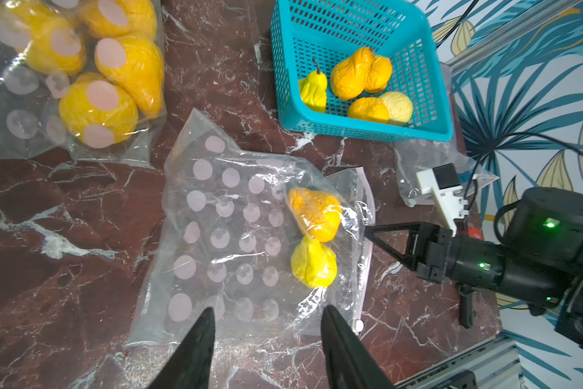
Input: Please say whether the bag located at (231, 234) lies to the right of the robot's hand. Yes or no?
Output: no
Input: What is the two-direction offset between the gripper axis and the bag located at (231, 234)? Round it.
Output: 5 centimetres to the left / 11 centimetres down
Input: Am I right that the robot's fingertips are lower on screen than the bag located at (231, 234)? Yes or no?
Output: yes
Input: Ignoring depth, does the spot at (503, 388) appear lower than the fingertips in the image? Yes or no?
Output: yes
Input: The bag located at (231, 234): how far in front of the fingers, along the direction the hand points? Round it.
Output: 19 centimetres
